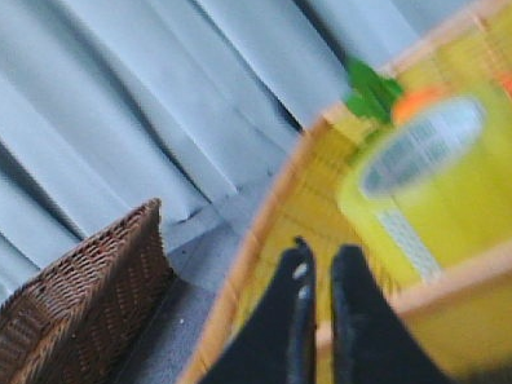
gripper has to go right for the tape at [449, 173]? yes
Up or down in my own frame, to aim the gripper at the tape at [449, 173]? Move down.
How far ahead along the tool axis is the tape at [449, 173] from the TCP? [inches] That'd be 7.1 inches.
